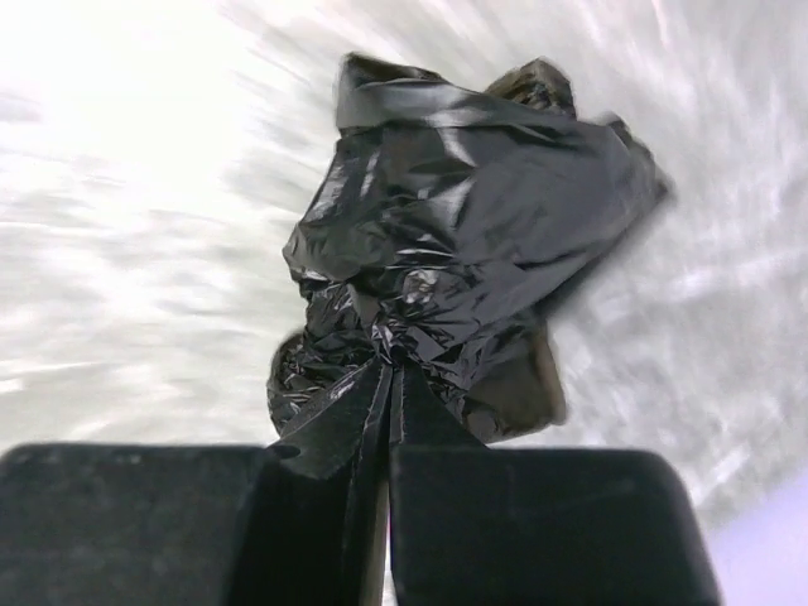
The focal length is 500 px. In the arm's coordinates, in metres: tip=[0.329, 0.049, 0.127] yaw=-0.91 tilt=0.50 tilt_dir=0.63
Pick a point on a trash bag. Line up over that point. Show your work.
Trash bag: pixel (467, 234)
Going straight down, the gripper lands at: (401, 259)
Offset right in the picture ~ 0.020 m
Offset up in the picture ~ 0.039 m
Picture right, in the arm's axes = (cos(yaw), sin(yaw)) = (cos(-0.91), sin(-0.91)) = (0.614, -0.790)
Picture up, in the arm's axes = (-sin(yaw), cos(yaw)) = (0.790, 0.614)
Move = offset right * picture right + offset up * picture up = 0.020 * (0.614, -0.790) + 0.039 * (0.790, 0.614) = (0.043, 0.008) m
New position = tip + move = (0.329, 0.049) + (0.043, 0.008) = (0.372, 0.057) m
Distance to move = sqrt(0.043**2 + 0.008**2) = 0.044 m
Already lined up (within 0.02 m)? 0.044 >= 0.02, so no
